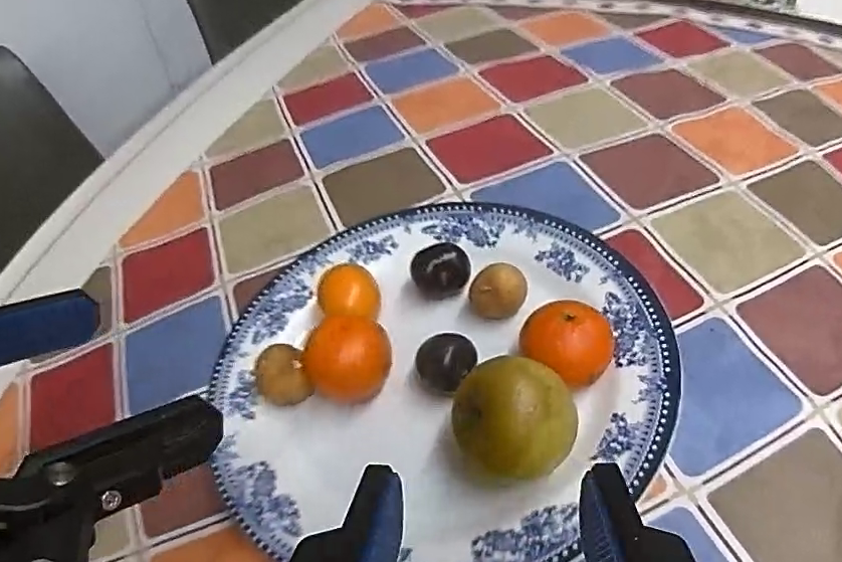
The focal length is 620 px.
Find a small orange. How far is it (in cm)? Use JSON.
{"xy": [568, 337], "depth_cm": 25.5}
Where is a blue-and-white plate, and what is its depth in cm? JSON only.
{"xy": [288, 469], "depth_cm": 25.4}
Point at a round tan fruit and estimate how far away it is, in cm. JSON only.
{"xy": [500, 283], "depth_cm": 28.9}
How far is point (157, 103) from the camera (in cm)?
101.7
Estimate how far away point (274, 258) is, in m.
0.35
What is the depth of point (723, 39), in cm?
49.8
